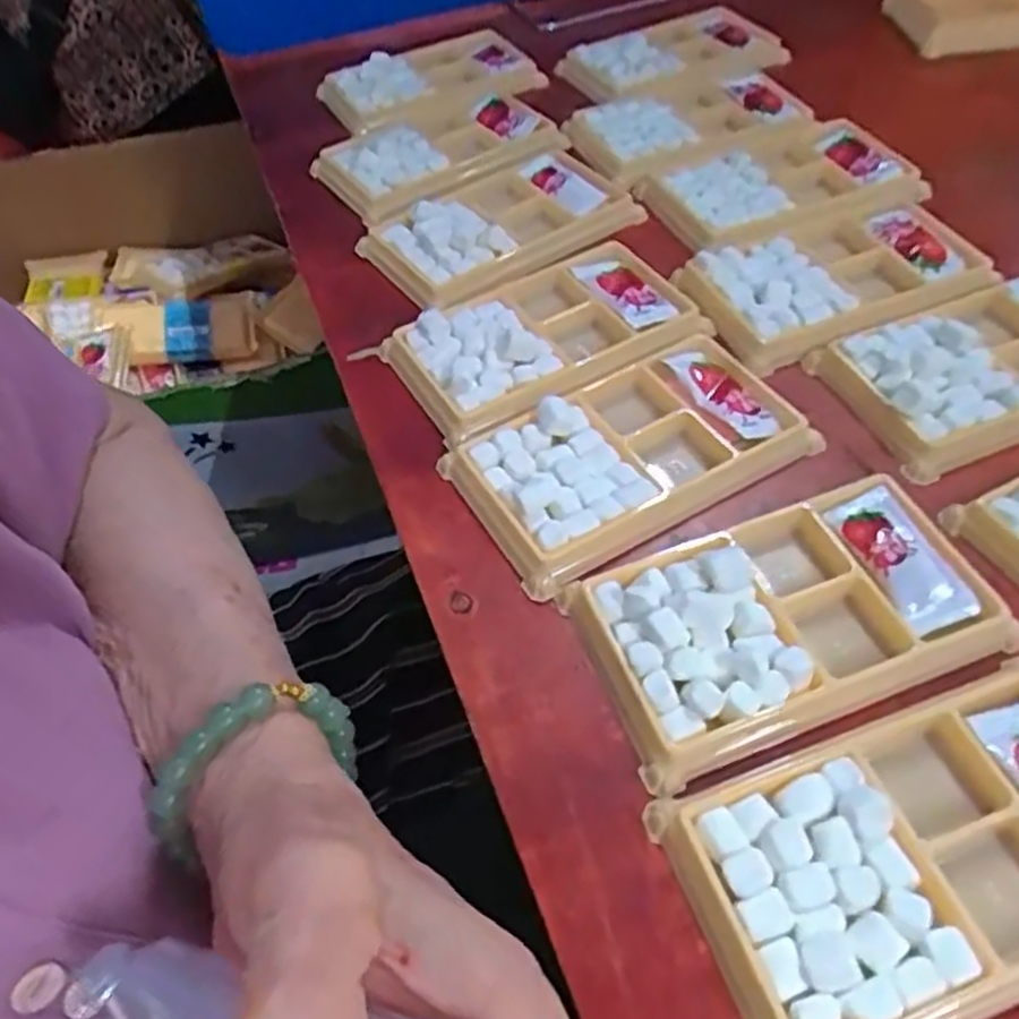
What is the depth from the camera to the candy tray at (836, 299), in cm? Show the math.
Edge pixels: (673, 281), (1000, 277)
Real size parallel to the image plane ~ 15.6 cm
Size in the image = sqrt((1000 - 673)**2 + (281 - 277)**2) = 327 px
Focal length ~ 820 px
Distance = focal length * real size / size in the image = 820 * 15.6 / 327 = 39.1 cm
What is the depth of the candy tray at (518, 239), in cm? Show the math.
Edge pixels: (386, 277), (612, 183)
Real size parallel to the image plane ~ 13.0 cm
Size in the image = sqrt((612 - 386)**2 + (277 - 183)**2) = 245 px
Distance = focal length * real size / size in the image = 820 * 13.0 / 245 = 43.5 cm
